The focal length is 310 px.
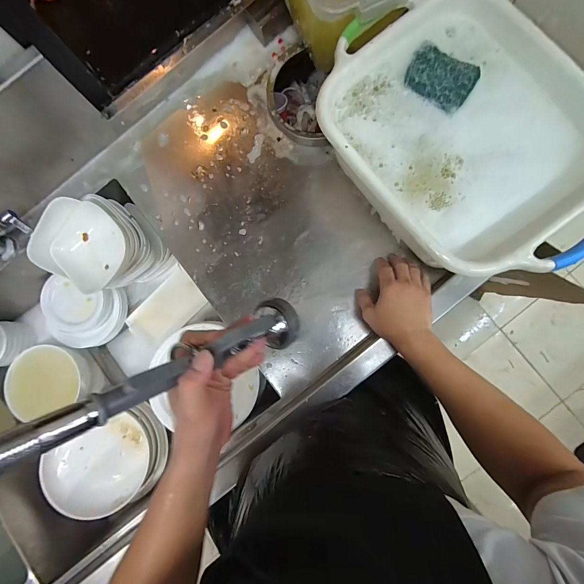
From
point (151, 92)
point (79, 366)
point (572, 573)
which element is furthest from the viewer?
point (79, 366)

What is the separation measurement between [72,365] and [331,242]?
0.688 meters

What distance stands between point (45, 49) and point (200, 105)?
0.804 feet

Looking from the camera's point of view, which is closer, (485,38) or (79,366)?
(485,38)

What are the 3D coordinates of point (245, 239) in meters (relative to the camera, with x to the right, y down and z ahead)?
(-0.091, -0.104, 0.601)

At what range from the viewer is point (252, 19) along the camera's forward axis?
1.963ft

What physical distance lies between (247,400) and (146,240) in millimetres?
391

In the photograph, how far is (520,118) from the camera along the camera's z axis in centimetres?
45.1

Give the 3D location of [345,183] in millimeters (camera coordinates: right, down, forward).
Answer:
(103, -211, 590)

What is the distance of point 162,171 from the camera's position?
61.8 centimetres

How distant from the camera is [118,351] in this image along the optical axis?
2.661ft

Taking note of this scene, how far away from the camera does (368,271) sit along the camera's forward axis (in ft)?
1.888

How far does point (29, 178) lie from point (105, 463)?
0.622 m

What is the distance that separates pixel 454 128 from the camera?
18.13 inches

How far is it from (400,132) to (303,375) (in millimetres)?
438

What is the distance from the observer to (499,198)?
45.1 centimetres

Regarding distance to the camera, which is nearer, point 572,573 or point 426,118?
point 572,573

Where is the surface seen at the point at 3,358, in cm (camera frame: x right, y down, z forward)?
(-66.0, 15.1, 69.7)

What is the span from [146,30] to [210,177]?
442mm

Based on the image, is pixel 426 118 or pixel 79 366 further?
pixel 79 366

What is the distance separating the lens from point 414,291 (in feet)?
1.551

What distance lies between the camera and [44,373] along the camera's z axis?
72.5cm

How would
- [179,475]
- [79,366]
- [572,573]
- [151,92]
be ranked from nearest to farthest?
[572,573] → [179,475] → [151,92] → [79,366]
